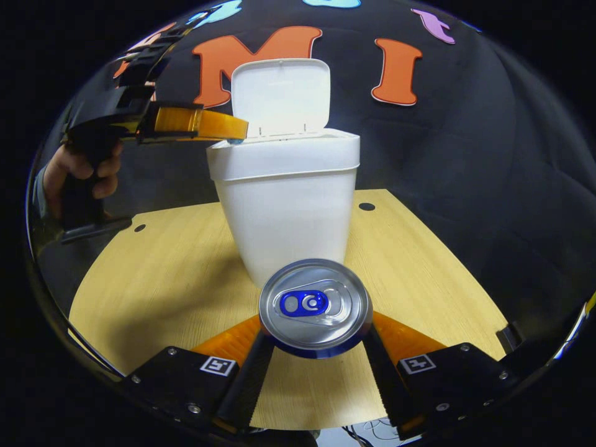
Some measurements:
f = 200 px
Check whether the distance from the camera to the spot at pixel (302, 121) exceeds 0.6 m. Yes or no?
no

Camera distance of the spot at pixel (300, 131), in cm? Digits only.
38.0

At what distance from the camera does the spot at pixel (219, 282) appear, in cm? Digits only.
38.7

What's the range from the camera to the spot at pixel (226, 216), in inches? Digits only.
11.5

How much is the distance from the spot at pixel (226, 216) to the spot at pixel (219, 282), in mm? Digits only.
190

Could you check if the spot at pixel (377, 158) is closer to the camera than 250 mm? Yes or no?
no

